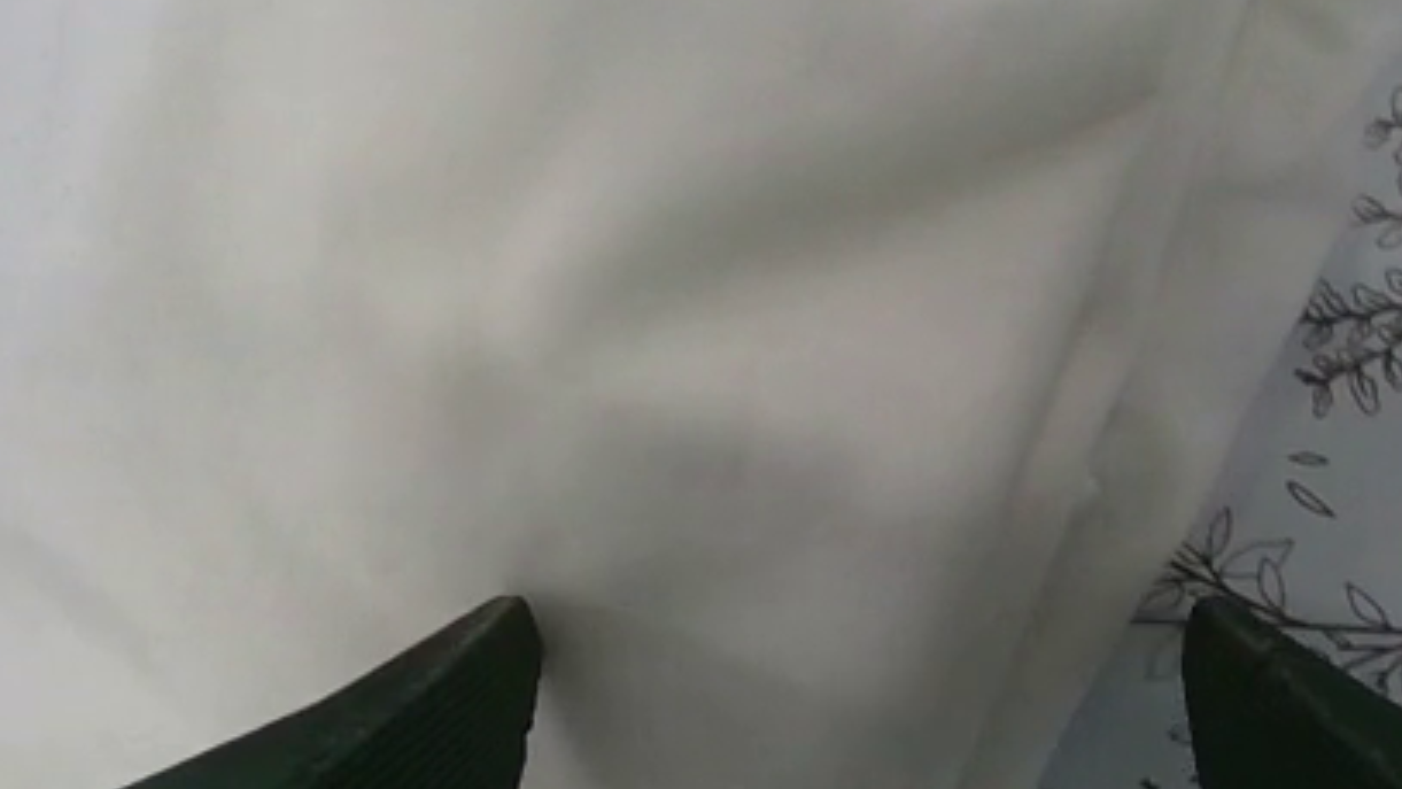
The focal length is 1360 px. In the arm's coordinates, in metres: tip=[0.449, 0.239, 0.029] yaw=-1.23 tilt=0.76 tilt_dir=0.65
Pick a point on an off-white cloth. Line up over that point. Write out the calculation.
Off-white cloth: pixel (649, 122)
Going straight down, the gripper lands at: (856, 630)
Offset right in the image ≈ -0.011 m
Offset up in the image ≈ 0.053 m
Image right, in the arm's axes = (cos(yaw), sin(yaw)) = (cos(-1.23), sin(-1.23)) = (0.334, -0.942)
Image up, in the arm's axes = (-sin(yaw), cos(yaw)) = (0.942, 0.334)
Move = offset right × image right + offset up × image up = -0.011 × (0.334, -0.942) + 0.053 × (0.942, 0.334) = (0.046, 0.028) m
New position = tip + move = (0.449, 0.239) + (0.046, 0.028) = (0.495, 0.267) m
Distance to move = √(0.046² + 0.028²) = 0.054 m
Already lined up (within 0.02 m)? 0.054 ≥ 0.02, so no
